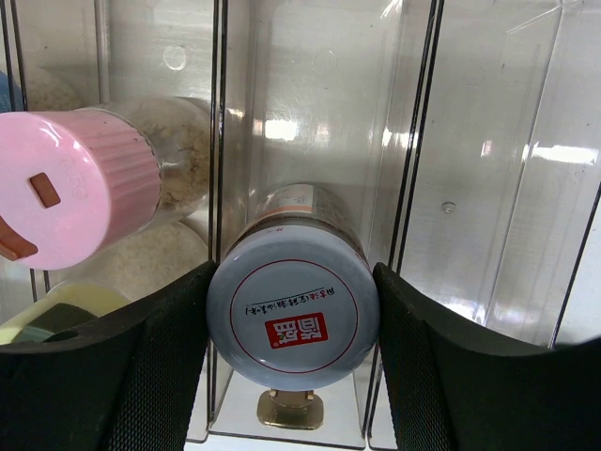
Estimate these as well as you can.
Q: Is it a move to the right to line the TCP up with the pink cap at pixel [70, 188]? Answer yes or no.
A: No
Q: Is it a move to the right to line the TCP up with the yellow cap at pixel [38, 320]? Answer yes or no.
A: No
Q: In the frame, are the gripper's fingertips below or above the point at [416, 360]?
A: Above
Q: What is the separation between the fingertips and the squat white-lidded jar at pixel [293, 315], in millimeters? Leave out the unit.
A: 31
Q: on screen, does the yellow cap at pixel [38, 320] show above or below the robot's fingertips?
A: Below
